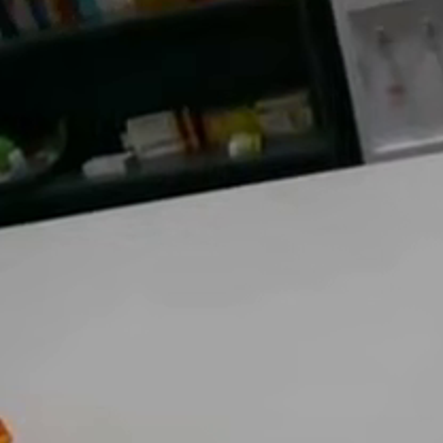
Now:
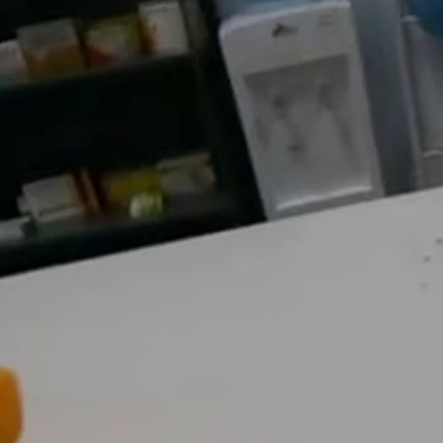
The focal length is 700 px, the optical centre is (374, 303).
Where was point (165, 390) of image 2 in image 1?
[276, 331]
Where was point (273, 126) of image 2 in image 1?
[376, 66]
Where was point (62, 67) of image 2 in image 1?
[168, 1]
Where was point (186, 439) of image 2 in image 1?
[299, 383]
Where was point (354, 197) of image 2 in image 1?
out of view
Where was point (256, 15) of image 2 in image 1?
out of view
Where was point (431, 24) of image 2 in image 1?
out of view
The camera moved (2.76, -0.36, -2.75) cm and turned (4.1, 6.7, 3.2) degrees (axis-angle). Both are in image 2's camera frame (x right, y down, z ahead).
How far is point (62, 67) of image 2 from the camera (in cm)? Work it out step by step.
In image 1: (168, 1)
Lens distortion: small
Without the rotation = (168, 1) rotated by (-4.1, -6.7, -3.2) degrees = (67, 61)
Parallax in y = 61 - 67 = -6 px, too small to triangulate
Depth ≈ 177.3 cm
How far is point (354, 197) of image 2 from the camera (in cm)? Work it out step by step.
In image 1: out of view, so can't triangulate
Depth ≈ 172.3 cm
